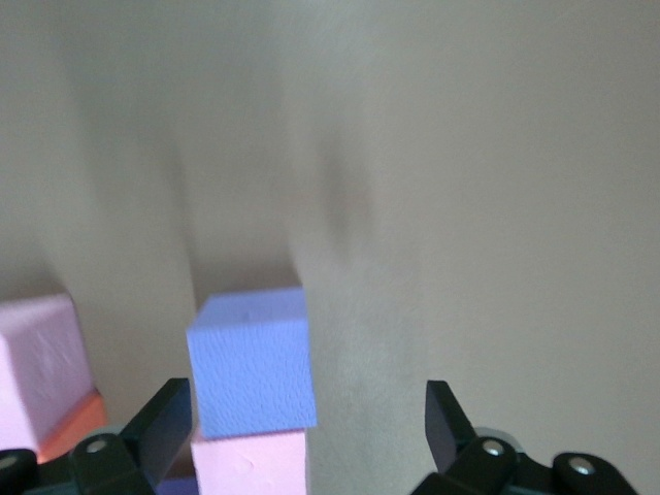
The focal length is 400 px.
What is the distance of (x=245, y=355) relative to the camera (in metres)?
0.193

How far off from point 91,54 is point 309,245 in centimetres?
16.6

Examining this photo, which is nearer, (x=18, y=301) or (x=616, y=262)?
(x=18, y=301)

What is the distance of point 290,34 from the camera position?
0.232 metres

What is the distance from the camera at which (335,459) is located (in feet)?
0.920

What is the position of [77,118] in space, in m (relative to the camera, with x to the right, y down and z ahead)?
(-0.148, -0.078, 0.229)

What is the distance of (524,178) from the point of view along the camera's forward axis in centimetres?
25.9

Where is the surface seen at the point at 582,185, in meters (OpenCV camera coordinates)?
(0.166, -0.044, 0.264)

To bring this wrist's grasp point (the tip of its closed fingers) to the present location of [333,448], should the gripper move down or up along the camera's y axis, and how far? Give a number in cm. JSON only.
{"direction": "down", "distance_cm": 7.5}

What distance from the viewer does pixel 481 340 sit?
276mm

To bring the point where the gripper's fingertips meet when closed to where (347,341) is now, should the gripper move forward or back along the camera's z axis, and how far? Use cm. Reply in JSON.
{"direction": "forward", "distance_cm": 10.2}

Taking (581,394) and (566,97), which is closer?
(566,97)

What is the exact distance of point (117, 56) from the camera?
0.226 metres

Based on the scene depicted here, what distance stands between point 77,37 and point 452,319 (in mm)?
283

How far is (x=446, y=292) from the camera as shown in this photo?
0.877ft

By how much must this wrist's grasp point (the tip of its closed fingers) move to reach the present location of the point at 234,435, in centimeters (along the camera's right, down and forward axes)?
(-4.1, 3.3, 4.1)

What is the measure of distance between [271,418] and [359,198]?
0.136 meters

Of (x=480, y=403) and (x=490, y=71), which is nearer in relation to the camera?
(x=490, y=71)

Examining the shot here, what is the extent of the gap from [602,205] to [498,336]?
11.3 cm

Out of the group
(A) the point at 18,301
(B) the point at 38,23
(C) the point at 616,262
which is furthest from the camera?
(C) the point at 616,262

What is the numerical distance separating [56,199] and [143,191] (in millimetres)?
51

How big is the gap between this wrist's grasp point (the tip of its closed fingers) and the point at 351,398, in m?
0.118

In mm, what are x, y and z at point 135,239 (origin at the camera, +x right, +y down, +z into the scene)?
(-121, -7, 244)

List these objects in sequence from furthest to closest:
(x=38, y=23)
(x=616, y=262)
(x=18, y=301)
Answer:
(x=616, y=262)
(x=18, y=301)
(x=38, y=23)

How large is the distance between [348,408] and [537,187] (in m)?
0.196

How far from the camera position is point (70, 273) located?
0.800ft

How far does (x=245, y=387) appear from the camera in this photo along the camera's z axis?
0.196 m
